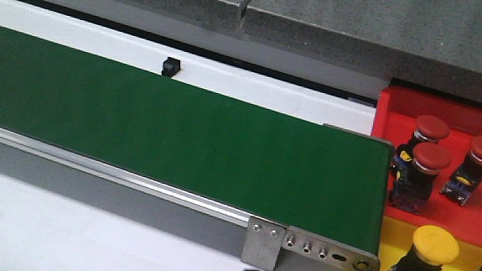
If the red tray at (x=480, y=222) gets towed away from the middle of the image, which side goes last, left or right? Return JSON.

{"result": "left"}

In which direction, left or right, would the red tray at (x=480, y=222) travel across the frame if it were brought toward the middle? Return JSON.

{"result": "left"}

